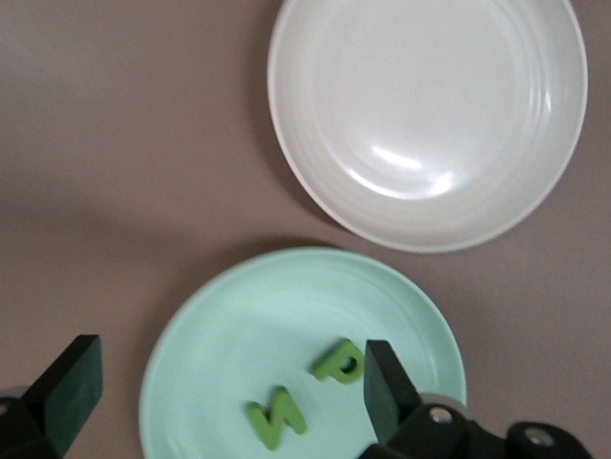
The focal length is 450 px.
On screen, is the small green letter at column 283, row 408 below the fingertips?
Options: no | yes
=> yes
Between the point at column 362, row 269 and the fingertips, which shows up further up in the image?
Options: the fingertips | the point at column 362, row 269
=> the point at column 362, row 269
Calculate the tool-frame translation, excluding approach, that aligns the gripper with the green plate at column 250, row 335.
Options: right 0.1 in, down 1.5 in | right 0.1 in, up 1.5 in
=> right 0.1 in, down 1.5 in
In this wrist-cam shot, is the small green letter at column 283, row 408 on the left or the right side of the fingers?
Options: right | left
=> right
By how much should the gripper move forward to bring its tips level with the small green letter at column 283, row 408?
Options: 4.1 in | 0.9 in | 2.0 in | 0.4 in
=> 4.1 in
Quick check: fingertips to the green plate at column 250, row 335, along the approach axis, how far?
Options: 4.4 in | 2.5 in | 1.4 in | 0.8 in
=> 4.4 in
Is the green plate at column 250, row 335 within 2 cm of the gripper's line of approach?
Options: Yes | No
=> No
